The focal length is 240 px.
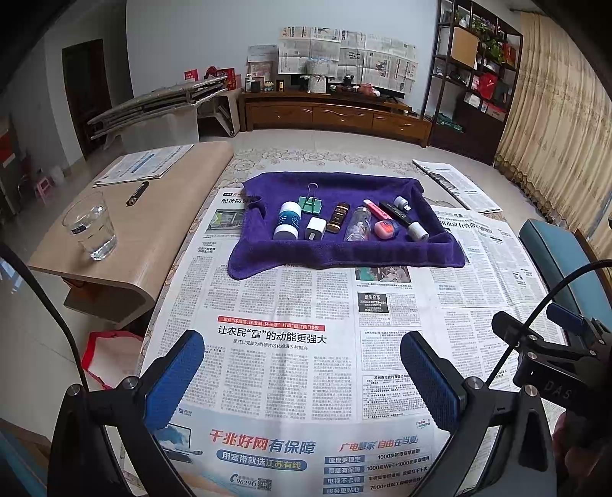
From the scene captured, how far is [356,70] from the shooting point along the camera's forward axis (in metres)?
1.546

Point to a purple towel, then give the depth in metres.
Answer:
(344,252), 0.329 metres

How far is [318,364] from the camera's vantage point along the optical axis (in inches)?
9.85

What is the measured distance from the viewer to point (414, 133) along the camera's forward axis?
6.037 ft

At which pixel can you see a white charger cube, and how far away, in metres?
(315,229), 0.349 metres

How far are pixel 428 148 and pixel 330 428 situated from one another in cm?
255.0

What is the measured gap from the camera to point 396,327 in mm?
281

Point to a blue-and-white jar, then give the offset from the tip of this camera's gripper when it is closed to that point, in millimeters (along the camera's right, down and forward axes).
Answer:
(287, 220), offset (-23, -103, 218)

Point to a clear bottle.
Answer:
(358, 224)

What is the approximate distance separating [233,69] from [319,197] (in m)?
2.150

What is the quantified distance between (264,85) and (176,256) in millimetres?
2088

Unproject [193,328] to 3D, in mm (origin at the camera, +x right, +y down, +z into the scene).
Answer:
(-138, 79, 269)

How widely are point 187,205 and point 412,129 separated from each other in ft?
7.417

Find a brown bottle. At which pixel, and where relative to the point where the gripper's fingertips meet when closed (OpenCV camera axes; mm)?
[339, 216], offset (64, -120, 266)

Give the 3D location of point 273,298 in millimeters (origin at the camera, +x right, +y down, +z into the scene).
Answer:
(-38, 42, 306)

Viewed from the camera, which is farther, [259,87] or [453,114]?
[453,114]

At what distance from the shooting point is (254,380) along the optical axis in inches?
9.25

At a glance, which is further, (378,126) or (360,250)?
(378,126)

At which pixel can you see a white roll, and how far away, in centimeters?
[418,231], 36.1 centimeters

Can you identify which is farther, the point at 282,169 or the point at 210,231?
the point at 282,169

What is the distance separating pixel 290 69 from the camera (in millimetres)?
1547

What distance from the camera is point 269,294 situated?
0.309 meters

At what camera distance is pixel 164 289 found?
30.4 centimetres
